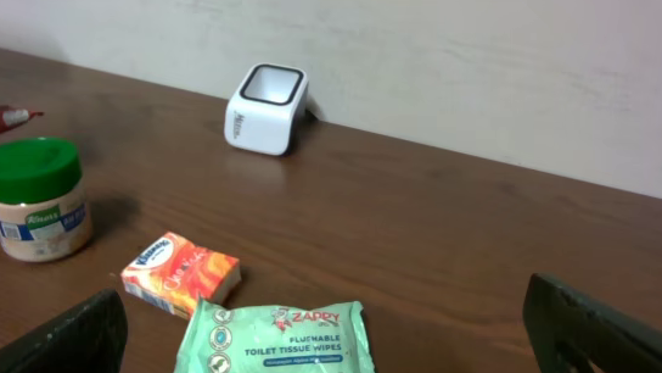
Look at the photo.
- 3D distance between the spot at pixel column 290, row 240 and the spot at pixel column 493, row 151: 0.360 m
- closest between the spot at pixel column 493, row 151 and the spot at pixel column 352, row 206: The spot at pixel column 352, row 206
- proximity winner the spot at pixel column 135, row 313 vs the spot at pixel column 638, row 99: The spot at pixel column 135, row 313
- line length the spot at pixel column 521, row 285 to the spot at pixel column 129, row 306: 0.332 m
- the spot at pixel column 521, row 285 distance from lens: 0.367 m
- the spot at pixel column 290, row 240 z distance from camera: 0.378 m
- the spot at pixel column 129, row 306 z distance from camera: 0.289 m
